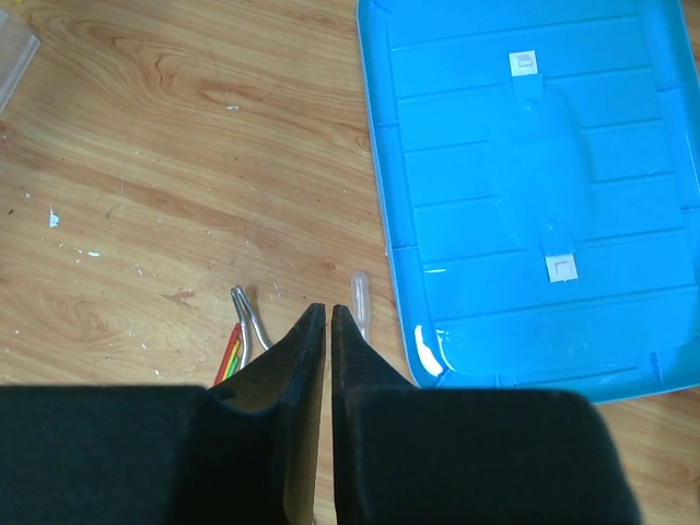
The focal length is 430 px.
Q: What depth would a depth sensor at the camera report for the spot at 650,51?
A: ~12.5 in.
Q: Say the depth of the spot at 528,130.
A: ~12.3 in.
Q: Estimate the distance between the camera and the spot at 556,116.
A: ~12.4 in.
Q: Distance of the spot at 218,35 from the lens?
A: ~13.1 in.
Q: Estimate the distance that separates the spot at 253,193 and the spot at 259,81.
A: ~3.5 in.
